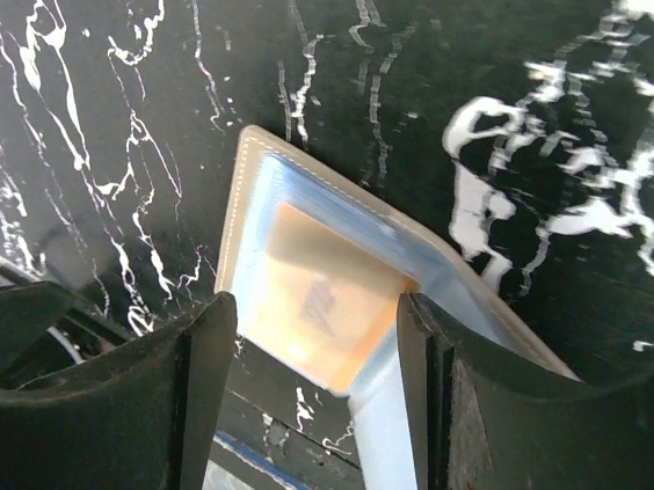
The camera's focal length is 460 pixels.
### What's the camera depth reading for the spot at pixel 139,131?
(a) 13 cm
(b) 32 cm
(c) 50 cm
(d) 20 cm
(d) 20 cm

### Between the spot at pixel 205,116 and the spot at pixel 436,46, which is at greater depth?
(a) the spot at pixel 436,46
(b) the spot at pixel 205,116
(b) the spot at pixel 205,116

### Let me check the distance from the spot at pixel 205,116 to the spot at pixel 332,408.
(a) 16 cm
(b) 28 cm
(a) 16 cm

### nearer the camera? the spot at pixel 17,153 or the spot at pixel 394,337
(a) the spot at pixel 394,337
(b) the spot at pixel 17,153
(a) the spot at pixel 394,337

